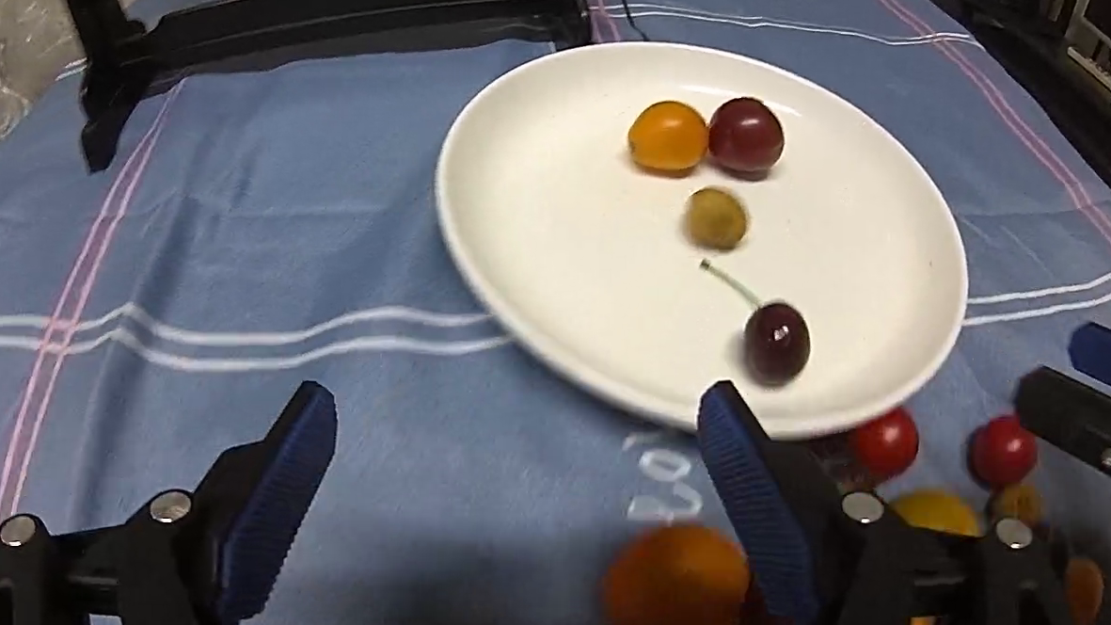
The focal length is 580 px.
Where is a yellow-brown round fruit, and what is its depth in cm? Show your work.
Position in the image: (713, 216)
Endpoints: (711, 249), (721, 189)
Span in the image = √((721 − 711)² + (249 − 189)²) = 61 px
Physical span ≈ 2.7 cm
Distance = focal length × physical span ÷ span in the image = 580 × 2.7 ÷ 61 = 25.7 cm
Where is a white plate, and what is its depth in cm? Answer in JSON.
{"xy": [562, 237], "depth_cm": 26.0}
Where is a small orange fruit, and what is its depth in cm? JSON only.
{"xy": [676, 585], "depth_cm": 13.4}
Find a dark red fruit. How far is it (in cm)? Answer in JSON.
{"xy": [745, 135], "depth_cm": 26.9}
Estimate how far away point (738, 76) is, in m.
0.33
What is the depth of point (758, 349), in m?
0.19
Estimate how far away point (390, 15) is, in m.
0.36
